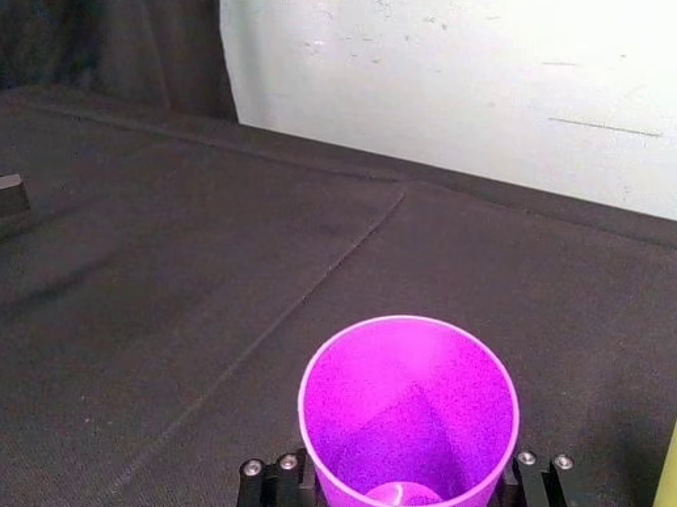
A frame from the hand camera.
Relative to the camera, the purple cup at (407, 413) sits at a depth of 18.2 centimeters.
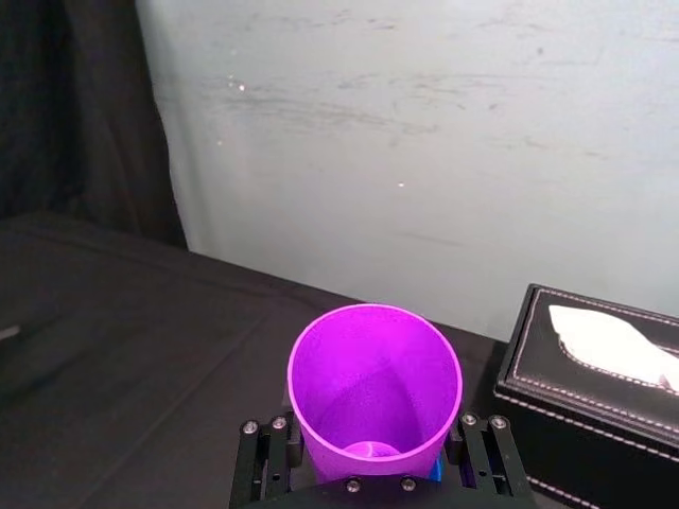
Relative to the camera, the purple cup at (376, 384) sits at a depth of 18.6 centimeters.
